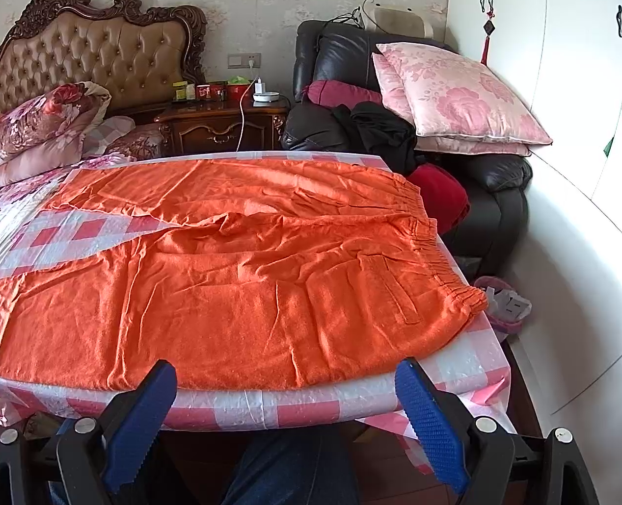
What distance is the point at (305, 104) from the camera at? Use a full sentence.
The point at (305, 104) sits 114.6 cm from the camera.
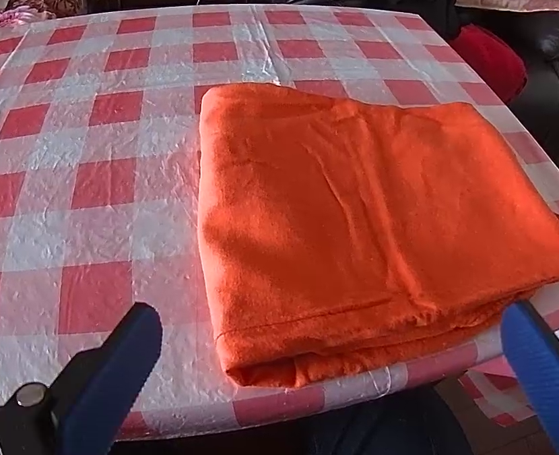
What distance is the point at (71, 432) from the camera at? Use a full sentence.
The point at (71, 432) sits 6.6 cm from the camera.
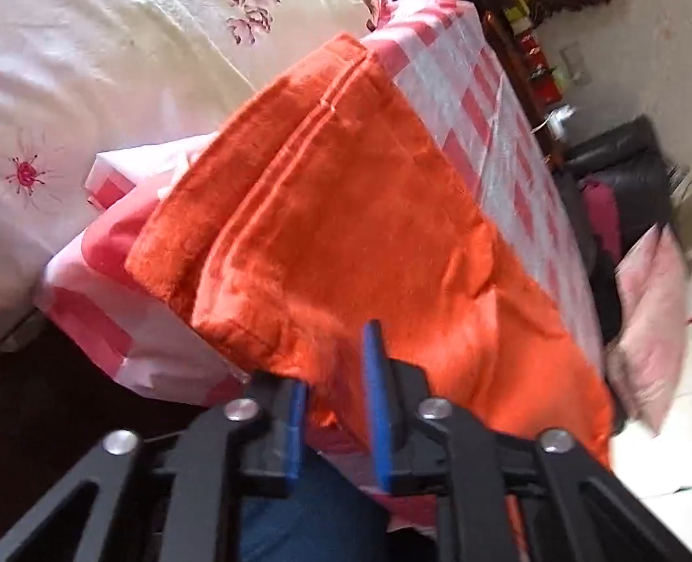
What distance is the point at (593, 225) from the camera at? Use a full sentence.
The point at (593, 225) sits 111.9 cm from the camera.
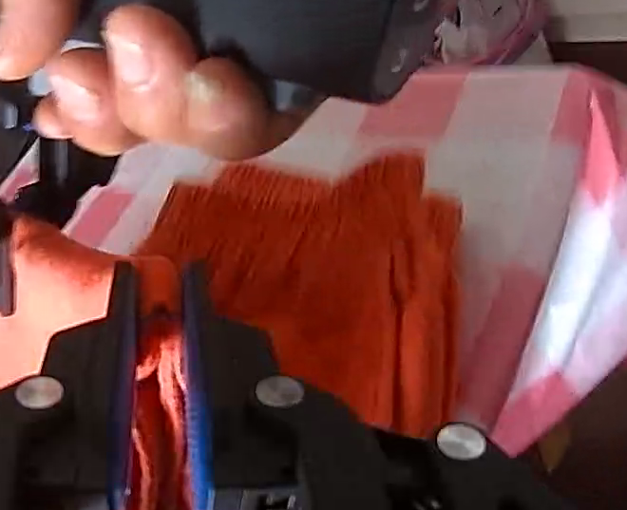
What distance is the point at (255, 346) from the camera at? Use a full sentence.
The point at (255, 346) sits 10.1 cm from the camera.
